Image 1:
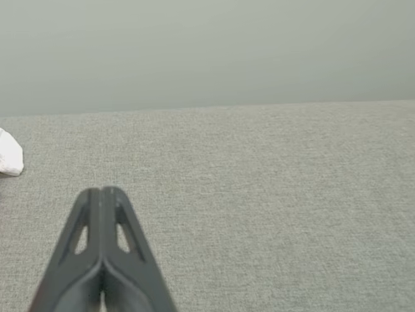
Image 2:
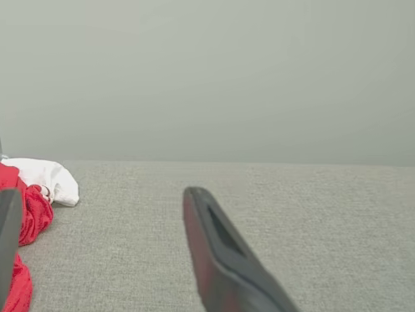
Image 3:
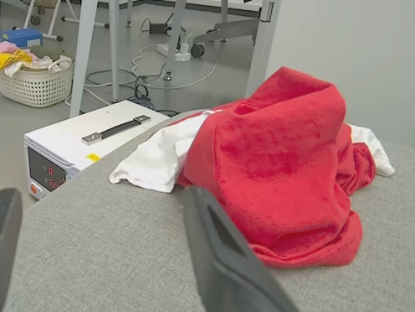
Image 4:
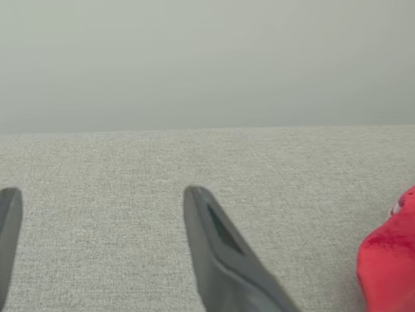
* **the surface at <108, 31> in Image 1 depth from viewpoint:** 63 cm
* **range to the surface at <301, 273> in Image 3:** 32 cm
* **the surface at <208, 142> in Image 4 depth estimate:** 43 cm
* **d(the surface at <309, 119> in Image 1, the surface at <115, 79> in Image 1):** 35 cm
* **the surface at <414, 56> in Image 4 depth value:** 74 cm
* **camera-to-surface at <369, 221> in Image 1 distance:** 33 cm
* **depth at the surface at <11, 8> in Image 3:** 274 cm
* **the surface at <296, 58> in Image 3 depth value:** 81 cm
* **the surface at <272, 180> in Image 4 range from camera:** 37 cm
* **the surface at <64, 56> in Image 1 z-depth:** 64 cm
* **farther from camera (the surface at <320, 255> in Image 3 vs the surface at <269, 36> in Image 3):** the surface at <269, 36> in Image 3
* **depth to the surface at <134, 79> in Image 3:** 183 cm
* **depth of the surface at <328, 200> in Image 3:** 32 cm
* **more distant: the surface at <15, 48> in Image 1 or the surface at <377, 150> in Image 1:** the surface at <15, 48> in Image 1
